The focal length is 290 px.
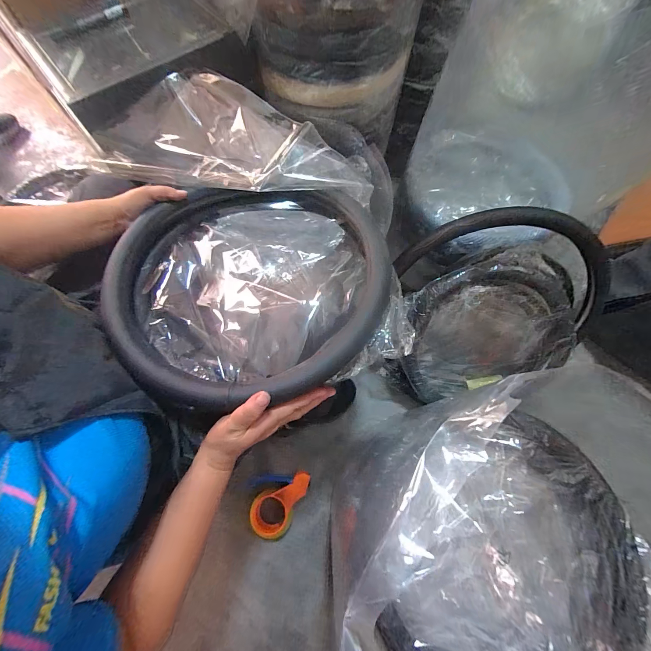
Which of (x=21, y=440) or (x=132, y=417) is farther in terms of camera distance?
(x=132, y=417)

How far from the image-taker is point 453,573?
508mm

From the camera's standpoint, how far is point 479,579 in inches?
19.32

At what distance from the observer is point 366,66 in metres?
0.56

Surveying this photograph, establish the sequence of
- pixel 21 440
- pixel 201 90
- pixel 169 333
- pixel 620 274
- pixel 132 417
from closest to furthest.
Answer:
pixel 21 440 → pixel 132 417 → pixel 169 333 → pixel 201 90 → pixel 620 274

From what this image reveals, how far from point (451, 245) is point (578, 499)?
1.724ft

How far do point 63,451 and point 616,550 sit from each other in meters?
0.74

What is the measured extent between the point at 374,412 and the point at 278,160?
0.63m

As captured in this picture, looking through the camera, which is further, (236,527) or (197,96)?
(236,527)

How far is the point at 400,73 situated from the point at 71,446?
33.01 inches

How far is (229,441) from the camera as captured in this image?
310 mm

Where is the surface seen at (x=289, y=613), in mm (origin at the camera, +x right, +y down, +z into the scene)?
(-80, 638, 648)

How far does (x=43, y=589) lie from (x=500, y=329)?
78.8 cm

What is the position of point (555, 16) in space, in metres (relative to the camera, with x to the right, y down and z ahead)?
(0.926, -1.243, 1.175)

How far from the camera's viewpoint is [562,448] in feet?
1.64

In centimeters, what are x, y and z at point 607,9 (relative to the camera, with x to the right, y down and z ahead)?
(104.8, -117.1, 108.4)

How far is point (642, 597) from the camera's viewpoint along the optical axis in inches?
16.85

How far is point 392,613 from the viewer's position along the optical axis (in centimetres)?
44.7

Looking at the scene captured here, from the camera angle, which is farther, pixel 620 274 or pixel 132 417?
pixel 620 274

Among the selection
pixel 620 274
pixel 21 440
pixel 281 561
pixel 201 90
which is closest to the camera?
pixel 21 440

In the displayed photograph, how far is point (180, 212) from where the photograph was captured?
18.49 inches

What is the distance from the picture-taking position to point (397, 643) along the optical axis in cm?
42.1

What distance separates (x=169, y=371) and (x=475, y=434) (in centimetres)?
51.4
